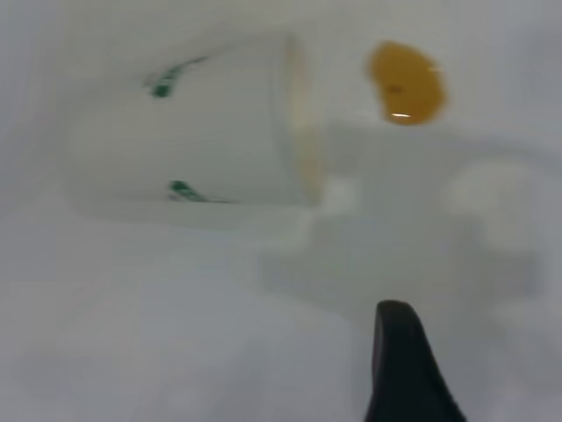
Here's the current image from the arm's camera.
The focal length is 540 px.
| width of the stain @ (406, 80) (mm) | 38 |
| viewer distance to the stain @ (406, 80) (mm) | 323 |
